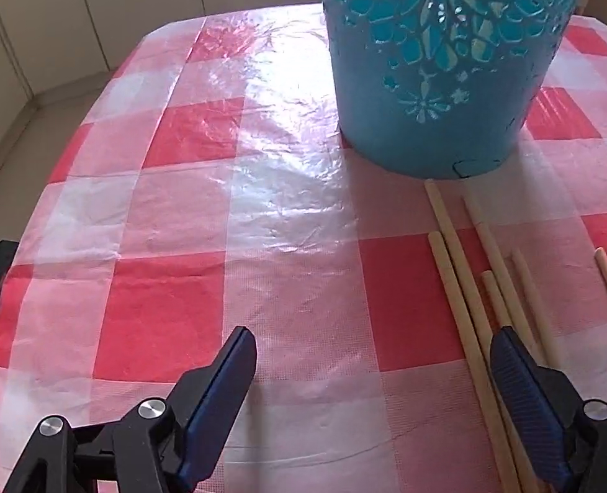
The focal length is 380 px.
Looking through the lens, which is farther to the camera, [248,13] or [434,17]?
[248,13]

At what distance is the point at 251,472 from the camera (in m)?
0.108

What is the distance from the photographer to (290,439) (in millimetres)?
113

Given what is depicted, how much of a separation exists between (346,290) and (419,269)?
3.0 centimetres

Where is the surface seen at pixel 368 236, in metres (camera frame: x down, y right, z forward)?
(-0.004, 0.027, 0.156)

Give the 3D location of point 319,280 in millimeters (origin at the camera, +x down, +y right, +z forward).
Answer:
(13, 6, 146)

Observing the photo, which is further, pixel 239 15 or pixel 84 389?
pixel 239 15

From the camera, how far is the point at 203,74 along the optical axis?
24.4cm

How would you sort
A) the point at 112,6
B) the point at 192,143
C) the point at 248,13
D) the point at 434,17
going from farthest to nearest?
the point at 112,6, the point at 248,13, the point at 192,143, the point at 434,17

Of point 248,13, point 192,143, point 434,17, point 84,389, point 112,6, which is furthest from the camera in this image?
point 112,6

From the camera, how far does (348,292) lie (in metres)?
0.143

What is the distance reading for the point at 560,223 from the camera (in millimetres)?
147

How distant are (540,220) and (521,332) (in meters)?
0.059

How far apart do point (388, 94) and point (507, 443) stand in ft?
0.449

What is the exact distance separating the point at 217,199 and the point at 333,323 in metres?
0.081

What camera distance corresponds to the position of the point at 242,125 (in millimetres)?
205

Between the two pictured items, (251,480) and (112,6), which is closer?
(251,480)

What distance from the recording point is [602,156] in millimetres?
167

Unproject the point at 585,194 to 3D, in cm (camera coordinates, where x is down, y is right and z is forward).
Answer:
(-2.6, 14.2, 15.5)

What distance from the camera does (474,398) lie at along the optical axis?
113mm

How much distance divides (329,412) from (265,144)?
0.134 metres

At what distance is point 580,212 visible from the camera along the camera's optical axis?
0.489 feet
